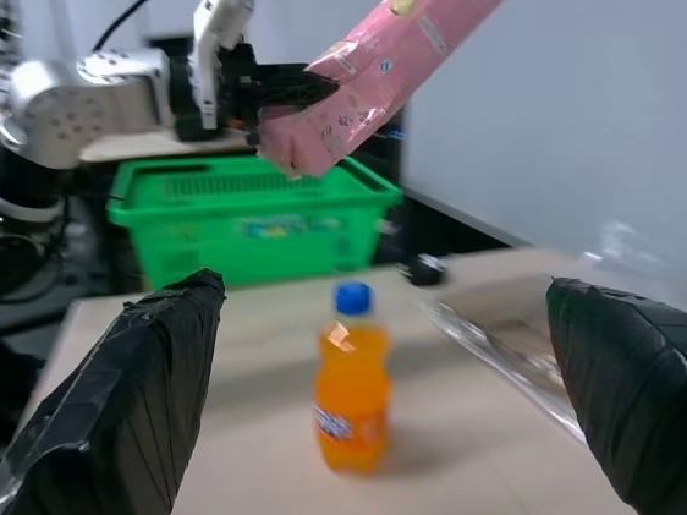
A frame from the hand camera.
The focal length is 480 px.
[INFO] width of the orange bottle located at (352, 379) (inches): 2.1
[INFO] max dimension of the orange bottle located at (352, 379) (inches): 5.8
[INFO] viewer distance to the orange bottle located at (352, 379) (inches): 13.5
